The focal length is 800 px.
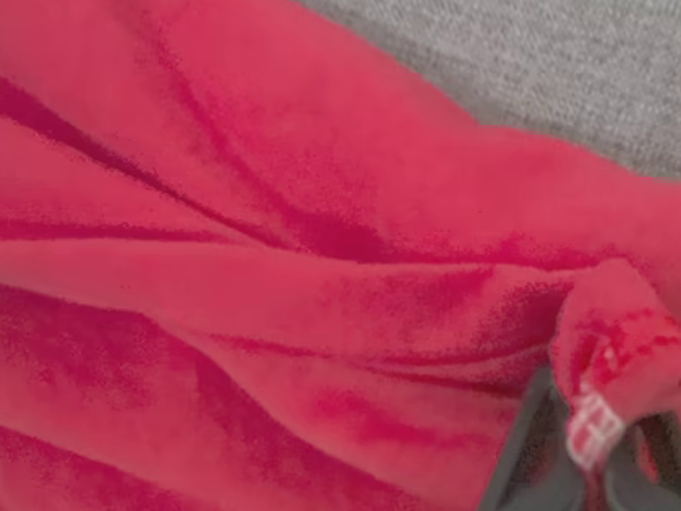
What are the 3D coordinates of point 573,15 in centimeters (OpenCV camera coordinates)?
(3.8, -4.1, 13.0)

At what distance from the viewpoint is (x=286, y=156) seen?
0.132 metres

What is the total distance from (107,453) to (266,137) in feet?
0.190

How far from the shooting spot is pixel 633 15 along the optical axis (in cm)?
12.6

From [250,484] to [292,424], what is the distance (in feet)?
0.056

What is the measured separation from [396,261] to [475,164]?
19mm

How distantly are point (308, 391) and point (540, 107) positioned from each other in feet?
0.193

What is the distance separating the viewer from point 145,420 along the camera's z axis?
0.143 meters

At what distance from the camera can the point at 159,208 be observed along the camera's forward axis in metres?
0.136

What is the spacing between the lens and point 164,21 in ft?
0.463

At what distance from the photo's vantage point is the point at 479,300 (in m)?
0.114

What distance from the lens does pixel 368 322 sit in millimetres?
120

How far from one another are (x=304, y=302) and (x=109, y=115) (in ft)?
0.152

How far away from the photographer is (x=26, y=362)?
0.151 m

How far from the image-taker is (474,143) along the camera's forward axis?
0.121 metres

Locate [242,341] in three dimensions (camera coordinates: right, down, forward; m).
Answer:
(-0.014, 0.013, 0.129)

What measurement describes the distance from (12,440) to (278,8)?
87 mm

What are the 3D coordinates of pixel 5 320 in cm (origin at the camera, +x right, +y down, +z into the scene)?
(-5.4, 1.1, 15.3)
